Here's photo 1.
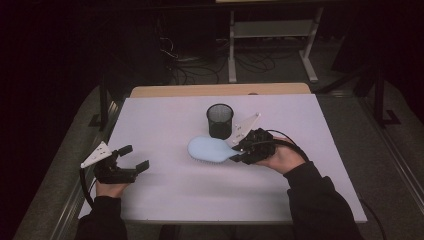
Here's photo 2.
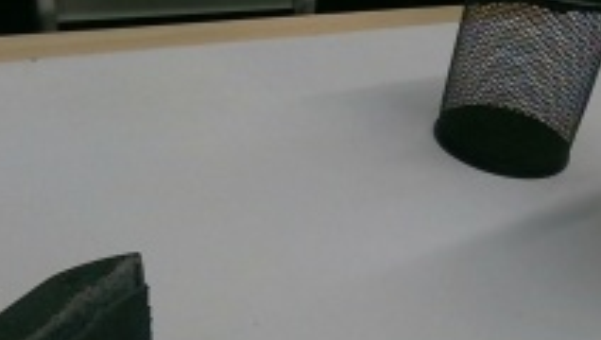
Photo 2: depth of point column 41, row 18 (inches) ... 62
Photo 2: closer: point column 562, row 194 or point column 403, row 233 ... point column 403, row 233
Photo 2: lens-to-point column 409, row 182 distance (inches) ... 12
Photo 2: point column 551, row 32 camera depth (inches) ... 11
